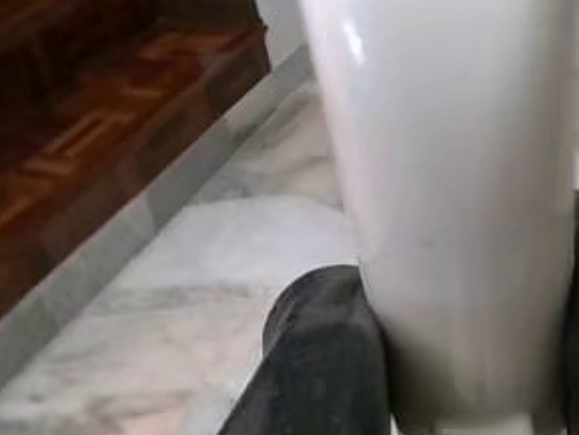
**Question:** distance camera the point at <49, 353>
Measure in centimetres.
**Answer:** 128.5 cm

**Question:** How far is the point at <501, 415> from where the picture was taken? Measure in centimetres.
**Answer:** 7.7 cm

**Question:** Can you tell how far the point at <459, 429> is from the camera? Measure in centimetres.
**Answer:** 7.7 cm

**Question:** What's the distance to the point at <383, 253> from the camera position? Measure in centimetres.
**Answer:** 7.5 cm

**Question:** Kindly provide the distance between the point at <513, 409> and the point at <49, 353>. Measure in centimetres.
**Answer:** 128.4 cm

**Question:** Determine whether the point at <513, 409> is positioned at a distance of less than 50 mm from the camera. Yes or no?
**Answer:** no

